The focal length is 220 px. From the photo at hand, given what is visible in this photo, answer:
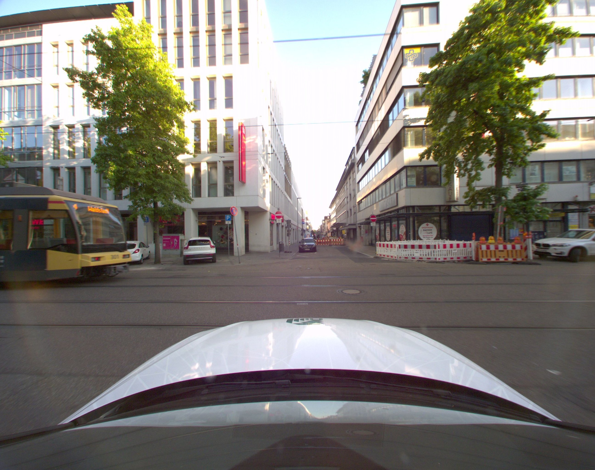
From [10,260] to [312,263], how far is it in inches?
449

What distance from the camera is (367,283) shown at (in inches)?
280

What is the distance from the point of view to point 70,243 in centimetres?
733

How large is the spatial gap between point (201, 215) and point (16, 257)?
11525 millimetres

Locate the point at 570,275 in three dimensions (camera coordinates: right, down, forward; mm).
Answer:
(9187, 1419, 7602)

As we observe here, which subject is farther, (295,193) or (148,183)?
(295,193)

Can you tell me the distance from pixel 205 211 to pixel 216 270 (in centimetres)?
1238

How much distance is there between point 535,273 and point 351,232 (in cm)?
3575

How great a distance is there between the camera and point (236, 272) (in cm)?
996

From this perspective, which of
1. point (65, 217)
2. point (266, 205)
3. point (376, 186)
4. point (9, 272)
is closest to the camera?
point (9, 272)

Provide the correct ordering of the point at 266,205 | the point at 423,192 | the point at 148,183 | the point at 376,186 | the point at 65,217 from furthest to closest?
the point at 376,186, the point at 266,205, the point at 423,192, the point at 148,183, the point at 65,217

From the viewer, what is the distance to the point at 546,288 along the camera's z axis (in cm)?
593

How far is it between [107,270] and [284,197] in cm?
2658

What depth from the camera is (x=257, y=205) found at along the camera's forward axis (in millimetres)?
17390

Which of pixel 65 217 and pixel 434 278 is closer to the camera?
pixel 434 278

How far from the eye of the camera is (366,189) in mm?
29733

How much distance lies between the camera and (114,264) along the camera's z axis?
25.6ft

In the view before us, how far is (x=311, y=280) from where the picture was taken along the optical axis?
25.3 ft

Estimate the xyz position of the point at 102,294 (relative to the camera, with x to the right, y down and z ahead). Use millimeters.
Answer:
(-5708, 1716, 6397)

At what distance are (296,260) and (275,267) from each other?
11.3 ft

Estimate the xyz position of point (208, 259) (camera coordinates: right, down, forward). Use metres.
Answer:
(-5.83, 1.61, 13.91)

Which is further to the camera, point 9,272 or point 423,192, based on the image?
point 423,192

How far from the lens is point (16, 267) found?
6994 mm
